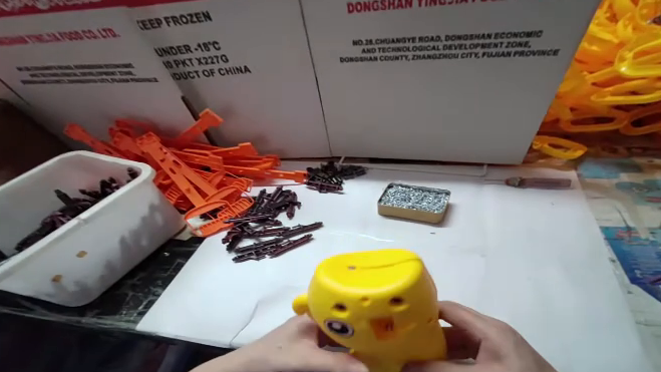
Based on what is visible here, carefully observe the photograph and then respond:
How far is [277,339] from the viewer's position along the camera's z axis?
0.219 meters

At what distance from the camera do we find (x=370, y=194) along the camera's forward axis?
48.6 cm

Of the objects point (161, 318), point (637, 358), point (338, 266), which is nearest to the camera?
point (338, 266)

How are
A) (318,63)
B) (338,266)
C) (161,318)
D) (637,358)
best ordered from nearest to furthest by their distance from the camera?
(338,266) < (637,358) < (161,318) < (318,63)

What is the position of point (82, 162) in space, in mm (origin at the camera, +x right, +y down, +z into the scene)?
(-344, -37, 481)

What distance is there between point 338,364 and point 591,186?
0.482 m

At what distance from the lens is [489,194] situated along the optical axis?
455 mm

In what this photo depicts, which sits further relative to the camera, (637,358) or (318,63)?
(318,63)

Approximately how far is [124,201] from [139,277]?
0.447 ft

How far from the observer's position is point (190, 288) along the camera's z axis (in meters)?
0.373

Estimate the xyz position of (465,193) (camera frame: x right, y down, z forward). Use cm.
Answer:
(19.5, 1.5, 46.3)

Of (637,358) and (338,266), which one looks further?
(637,358)

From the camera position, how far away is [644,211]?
39.9 cm

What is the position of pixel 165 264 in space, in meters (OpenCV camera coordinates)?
(-0.225, 0.141, 0.417)

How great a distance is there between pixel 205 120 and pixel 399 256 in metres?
0.413

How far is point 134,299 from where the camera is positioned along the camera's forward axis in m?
0.372

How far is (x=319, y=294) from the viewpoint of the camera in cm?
18.2

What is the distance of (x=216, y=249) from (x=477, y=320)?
34.6cm

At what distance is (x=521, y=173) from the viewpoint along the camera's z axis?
485 mm

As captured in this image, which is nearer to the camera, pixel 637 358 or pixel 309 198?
pixel 637 358

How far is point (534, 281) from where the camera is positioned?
32.3 centimetres

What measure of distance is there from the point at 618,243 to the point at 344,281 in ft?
1.262

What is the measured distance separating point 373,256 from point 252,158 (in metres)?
0.392
